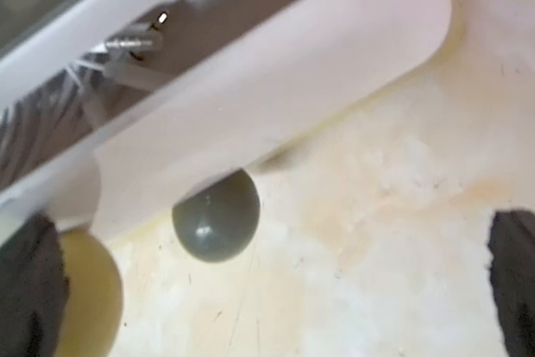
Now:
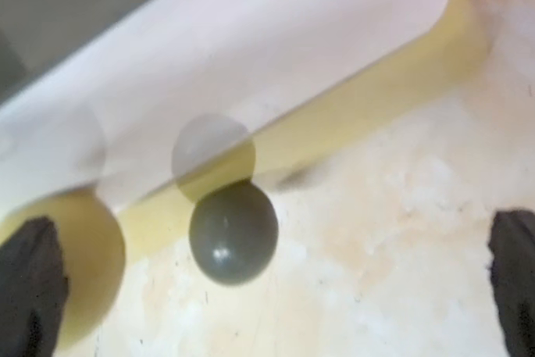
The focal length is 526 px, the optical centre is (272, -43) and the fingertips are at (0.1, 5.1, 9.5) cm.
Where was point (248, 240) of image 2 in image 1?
[230, 219]
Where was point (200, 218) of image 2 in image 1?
[184, 202]
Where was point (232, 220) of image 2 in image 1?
[215, 200]
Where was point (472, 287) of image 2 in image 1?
[448, 261]
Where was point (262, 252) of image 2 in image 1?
[244, 232]
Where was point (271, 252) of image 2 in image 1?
[253, 232]
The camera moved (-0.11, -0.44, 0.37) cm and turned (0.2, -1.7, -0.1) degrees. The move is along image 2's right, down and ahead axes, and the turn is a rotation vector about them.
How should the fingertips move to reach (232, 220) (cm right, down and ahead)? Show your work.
Match in image 1: (215, 200)
Lens distortion: small
With the camera's turn undone = (215, 200) rotated by (-0.2, 1.7, 0.1) degrees = (230, 201)
Disparity in y = 201 - 220 = -19 px
Pixels from centre = 201 - (-43) = 244 px
Depth = (focal length * move down - pixels from centre * move ahead) / disparity = (526 * (-0.44) - 244 * 0.37) / (-19) = (-231.44 - 90.28) / (-19) = -321.72 / (-19) = 16.9 cm
Right of the camera ≈ -1.3 cm
Down from the camera ≈ 7.9 cm
Offset = (right, down, depth) - fingertips = (-1.3, 7.9, 16.9) - (0.1, 5.1, 9.5) = (-1.4, 2.8, 7.4) cm
If I closed now, would that point be between the fingertips? no
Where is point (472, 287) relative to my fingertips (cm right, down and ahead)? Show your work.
Match in image 1: (448, 261)
Lens distortion: small
With the camera's turn undone = (448, 261) rotated by (-0.2, 1.7, 0.1) degrees = (465, 267)
Disparity in y = 267 - 287 = -20 px
Pixels from centre = 267 - (-43) = 310 px
Depth = (focal length * move down - pixels from centre * move ahead) / disparity = (526 * (-0.44) - 310 * 0.37) / (-20) = (-231.44 - 114.7) / (-20) = -346.14 / (-20) = 17.3 cm
Right of the camera ≈ 6.6 cm
Down from the camera ≈ 10.1 cm
Offset = (right, down, depth) - fingertips = (6.6, 10.1, 17.3) - (0.1, 5.1, 9.5) = (6.5, 5.0, 7.8) cm
If I closed now, would that point be between the fingertips? no
